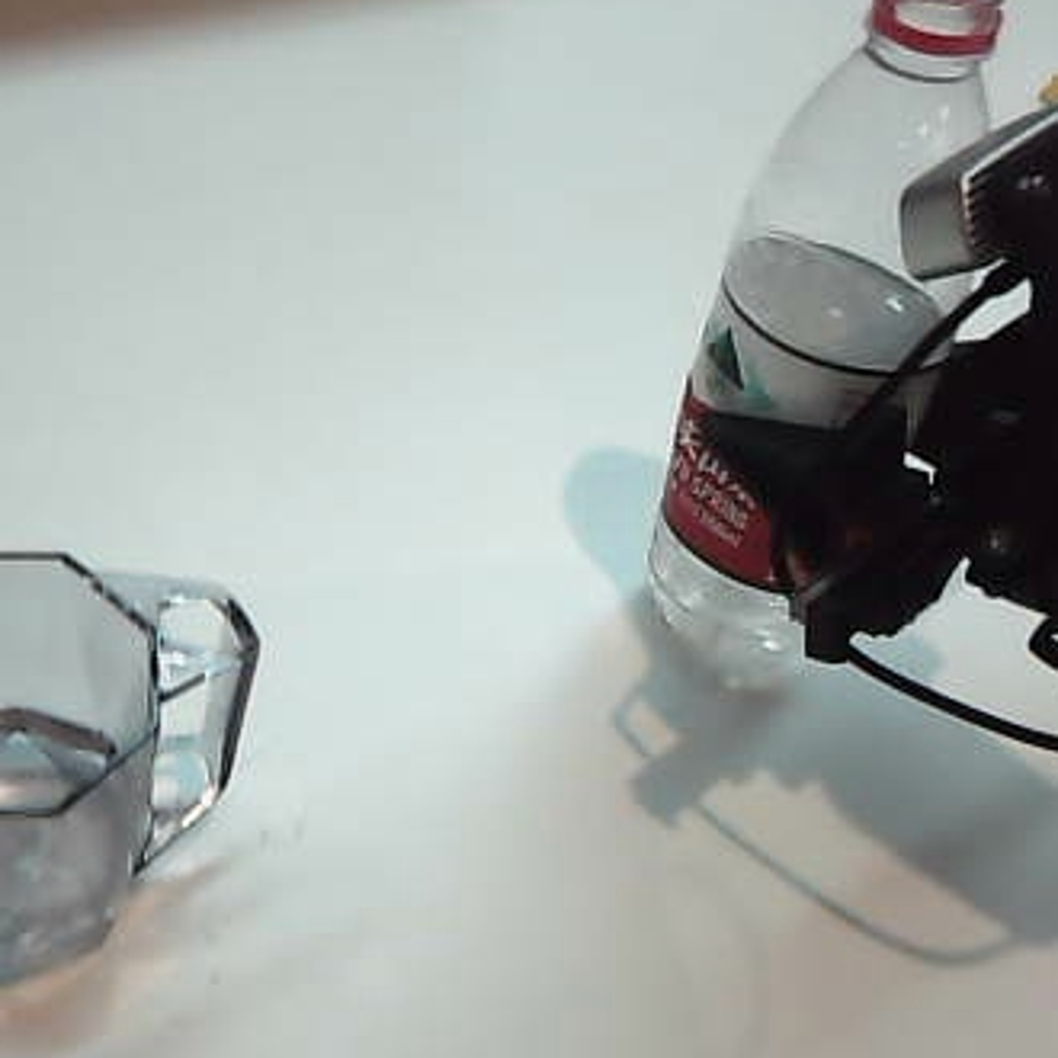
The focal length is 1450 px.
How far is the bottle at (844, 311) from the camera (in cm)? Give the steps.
Actual span ≈ 5.8 cm
Opposite edges: (724, 259), (915, 342)
Span in the image = √((915 − 724)² + (342 − 259)²) = 208 px
Depth = focal length × actual span / span in the image = 1450 × 5.8 / 208 = 40.4 cm
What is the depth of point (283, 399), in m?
0.560
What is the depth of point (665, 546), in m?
0.483
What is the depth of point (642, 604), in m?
0.529
